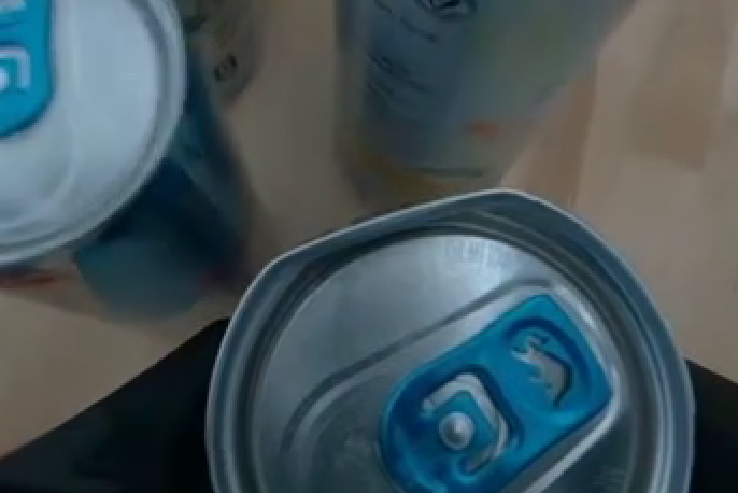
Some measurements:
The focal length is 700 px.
[request] When pixel columns are numbered from the right, which object has the smaller column index, the canned beverage at (11, 147) or the can at (452, 407)?
[reply] The can
[request] Ranking the objects by how close they appear to the image's bottom edge, closest first, does the can at (452, 407) rank above the canned beverage at (11, 147)?
[reply] Yes
[request] Once the picture is rotated 180 degrees, which would have the smaller top-origin y pixel value, the can at (452, 407) or the canned beverage at (11, 147)?
[reply] The can
[request] In the camera's view, shifting the gripper which way, left or right, would widen the sideways gap to the canned beverage at (11, 147)?
[reply] Right
